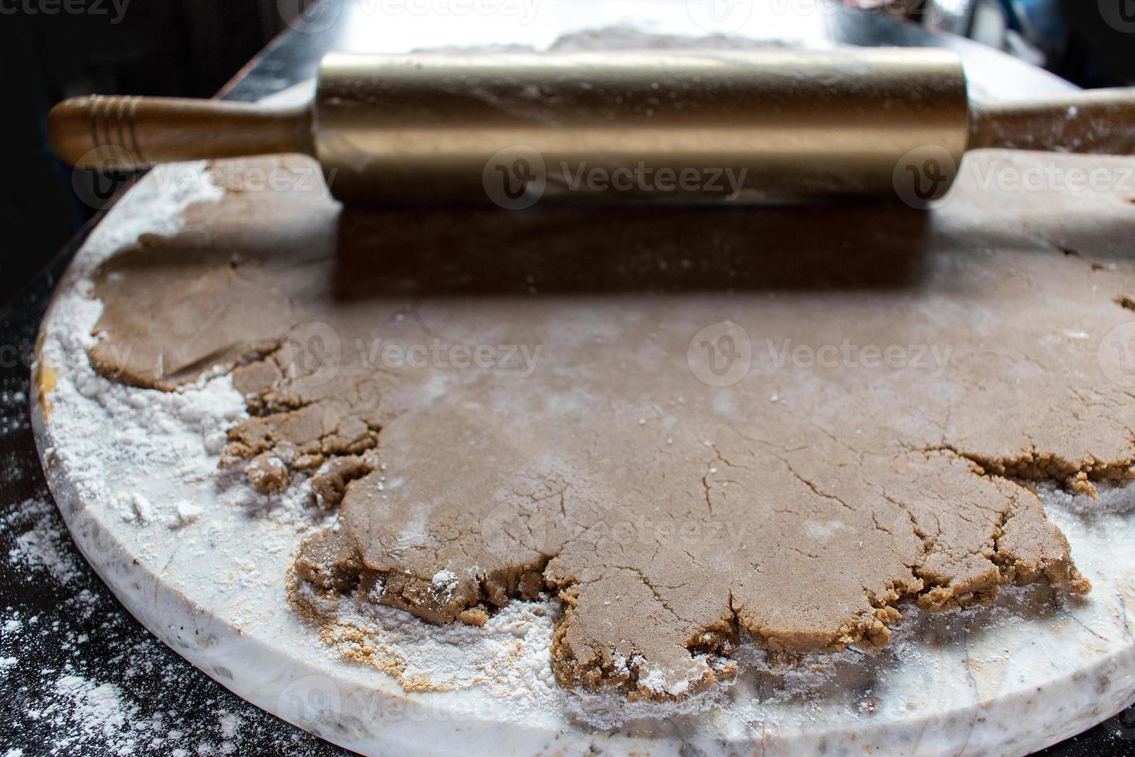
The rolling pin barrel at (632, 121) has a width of 54 millimeters.
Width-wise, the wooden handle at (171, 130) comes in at 25 millimeters.
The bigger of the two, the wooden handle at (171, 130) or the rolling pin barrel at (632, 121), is the rolling pin barrel.
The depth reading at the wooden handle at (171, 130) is 515 millimeters.
